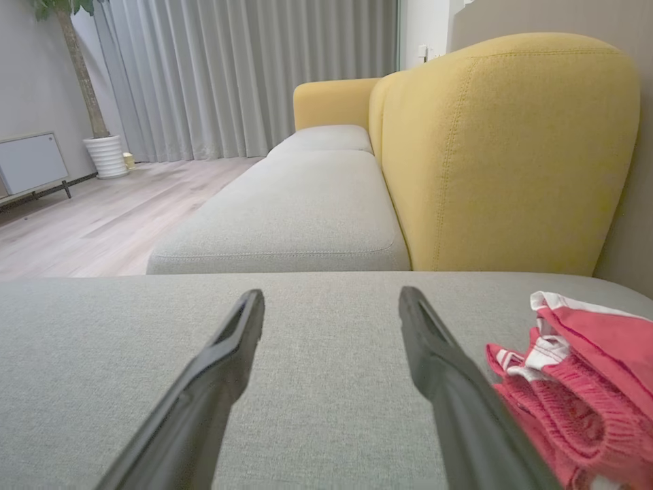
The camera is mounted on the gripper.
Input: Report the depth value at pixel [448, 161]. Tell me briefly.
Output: I'd estimate 539mm.
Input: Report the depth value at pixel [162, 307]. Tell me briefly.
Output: I'd estimate 423mm.
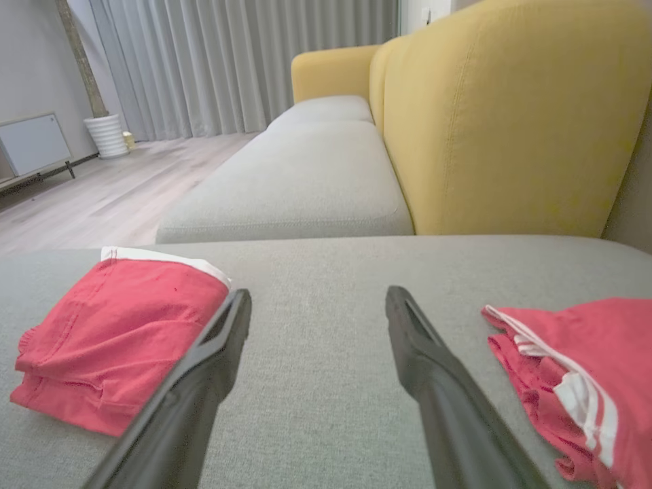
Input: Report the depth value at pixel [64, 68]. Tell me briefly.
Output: I'd estimate 2971mm.
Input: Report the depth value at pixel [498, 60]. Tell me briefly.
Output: I'd estimate 487mm.
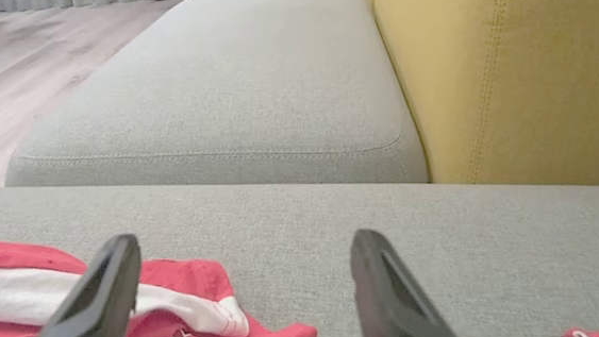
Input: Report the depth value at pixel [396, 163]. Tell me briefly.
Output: I'd estimate 649mm.
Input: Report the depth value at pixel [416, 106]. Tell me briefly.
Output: I'd estimate 767mm.
